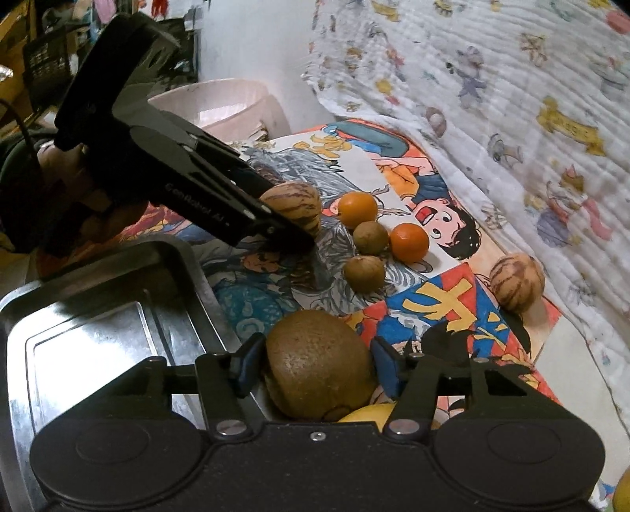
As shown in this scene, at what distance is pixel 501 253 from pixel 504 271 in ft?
0.210

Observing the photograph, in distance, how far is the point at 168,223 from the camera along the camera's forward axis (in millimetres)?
235

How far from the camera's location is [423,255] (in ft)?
0.754

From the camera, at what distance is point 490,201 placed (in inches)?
10.41

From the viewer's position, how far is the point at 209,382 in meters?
0.076

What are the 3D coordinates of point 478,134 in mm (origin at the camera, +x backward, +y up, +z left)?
(-256, 147, -171)

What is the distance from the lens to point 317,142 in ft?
1.117

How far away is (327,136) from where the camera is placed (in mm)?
349

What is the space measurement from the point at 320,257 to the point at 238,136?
647mm

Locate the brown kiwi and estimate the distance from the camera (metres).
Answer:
[319,374], 0.131 metres

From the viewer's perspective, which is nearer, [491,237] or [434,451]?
[434,451]

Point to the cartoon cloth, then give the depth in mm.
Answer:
(441,303), 208 mm

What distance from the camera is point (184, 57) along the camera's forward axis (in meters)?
2.588

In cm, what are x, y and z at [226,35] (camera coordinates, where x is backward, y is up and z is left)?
(-116.8, 129.5, 50.3)

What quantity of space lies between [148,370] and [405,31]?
446 millimetres

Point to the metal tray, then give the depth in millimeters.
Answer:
(99, 347), 156 millimeters

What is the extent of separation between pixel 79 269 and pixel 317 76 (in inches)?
22.05

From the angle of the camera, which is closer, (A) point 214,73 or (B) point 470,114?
(B) point 470,114

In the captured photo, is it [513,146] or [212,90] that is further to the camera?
[212,90]

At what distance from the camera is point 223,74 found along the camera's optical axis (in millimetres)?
1396
